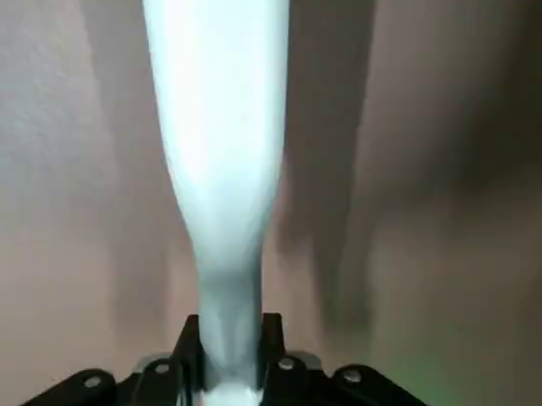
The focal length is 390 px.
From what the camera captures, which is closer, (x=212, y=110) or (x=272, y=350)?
(x=212, y=110)

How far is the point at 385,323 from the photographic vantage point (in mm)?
231

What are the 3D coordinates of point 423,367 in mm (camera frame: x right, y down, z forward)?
(96, 104, 247)

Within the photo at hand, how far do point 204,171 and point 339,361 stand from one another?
0.19m

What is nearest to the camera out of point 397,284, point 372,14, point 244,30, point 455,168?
point 244,30

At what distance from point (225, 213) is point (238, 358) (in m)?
0.05

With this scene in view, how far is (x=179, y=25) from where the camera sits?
3.48 inches

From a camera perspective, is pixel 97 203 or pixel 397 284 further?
pixel 397 284

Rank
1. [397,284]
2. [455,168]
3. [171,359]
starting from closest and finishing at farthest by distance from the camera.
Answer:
[171,359], [455,168], [397,284]

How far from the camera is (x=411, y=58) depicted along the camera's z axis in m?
0.16

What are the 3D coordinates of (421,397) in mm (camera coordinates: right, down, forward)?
(100, 129, 260)

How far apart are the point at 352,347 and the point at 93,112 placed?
197 millimetres

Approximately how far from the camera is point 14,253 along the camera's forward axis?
20.6 centimetres

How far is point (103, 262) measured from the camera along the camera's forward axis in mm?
209

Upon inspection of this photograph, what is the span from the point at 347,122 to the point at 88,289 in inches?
6.65

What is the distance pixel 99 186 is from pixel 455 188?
0.18 metres

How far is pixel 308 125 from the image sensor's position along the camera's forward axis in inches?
6.93

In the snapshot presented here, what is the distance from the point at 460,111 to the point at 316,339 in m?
0.15

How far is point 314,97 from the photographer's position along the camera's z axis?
17.1cm

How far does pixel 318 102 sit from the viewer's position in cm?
17.1

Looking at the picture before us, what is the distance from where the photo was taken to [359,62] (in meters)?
0.16

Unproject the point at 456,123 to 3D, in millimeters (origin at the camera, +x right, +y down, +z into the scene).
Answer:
(84, -36, 177)

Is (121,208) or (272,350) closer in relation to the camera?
(272,350)
